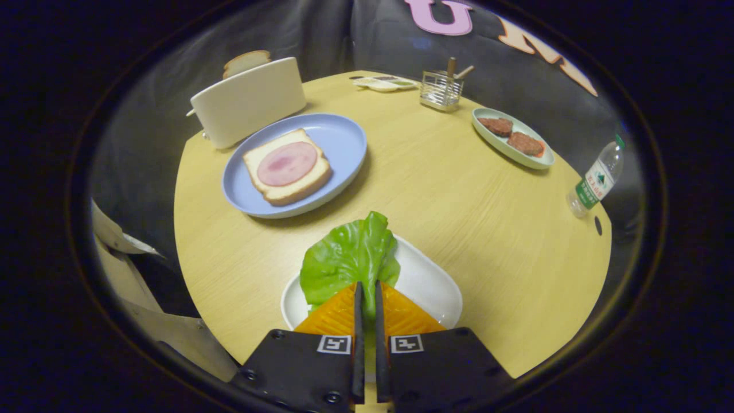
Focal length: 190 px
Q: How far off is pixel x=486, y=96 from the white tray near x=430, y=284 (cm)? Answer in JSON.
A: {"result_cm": 64.9}
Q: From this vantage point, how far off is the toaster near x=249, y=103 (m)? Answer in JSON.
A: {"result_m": 0.229}
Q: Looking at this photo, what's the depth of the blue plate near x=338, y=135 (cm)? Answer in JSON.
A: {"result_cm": 26.1}
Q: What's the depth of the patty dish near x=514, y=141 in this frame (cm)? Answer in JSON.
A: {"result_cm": 25.7}
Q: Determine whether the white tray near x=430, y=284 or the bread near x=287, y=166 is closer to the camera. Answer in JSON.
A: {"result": "white tray"}
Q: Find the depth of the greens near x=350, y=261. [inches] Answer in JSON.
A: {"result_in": 6.1}
